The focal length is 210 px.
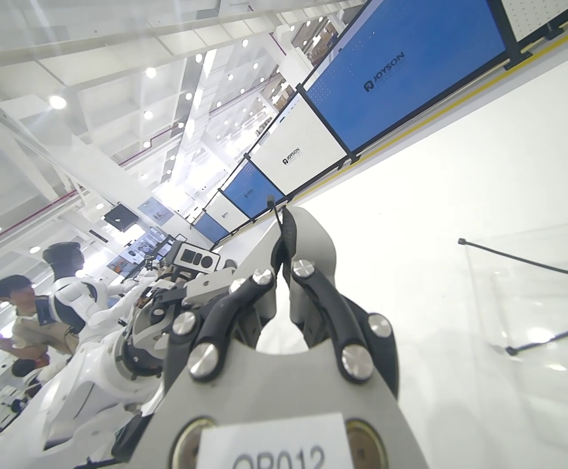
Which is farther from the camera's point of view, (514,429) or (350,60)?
(350,60)

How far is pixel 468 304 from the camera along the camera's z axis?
176 millimetres

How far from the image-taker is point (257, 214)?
13.099 ft

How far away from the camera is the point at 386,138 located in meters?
2.191

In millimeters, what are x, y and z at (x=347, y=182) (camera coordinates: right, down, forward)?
(174, -117, 567)

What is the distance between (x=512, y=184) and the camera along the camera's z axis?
0.225 metres

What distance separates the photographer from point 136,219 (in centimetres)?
524.9

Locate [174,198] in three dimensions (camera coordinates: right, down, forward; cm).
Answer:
(-359.7, -82.7, 637.2)

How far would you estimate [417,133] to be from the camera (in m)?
1.803

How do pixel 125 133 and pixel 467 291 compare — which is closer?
pixel 467 291

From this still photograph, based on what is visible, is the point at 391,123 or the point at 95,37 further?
the point at 95,37

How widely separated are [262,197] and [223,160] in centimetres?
405.1

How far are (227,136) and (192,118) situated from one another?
47.47 inches

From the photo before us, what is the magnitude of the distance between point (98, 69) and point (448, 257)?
7.620 meters

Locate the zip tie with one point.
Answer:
[271,202]

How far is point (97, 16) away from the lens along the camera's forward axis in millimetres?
4423

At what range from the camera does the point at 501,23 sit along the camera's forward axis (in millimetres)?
1392

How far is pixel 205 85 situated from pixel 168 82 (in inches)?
43.60
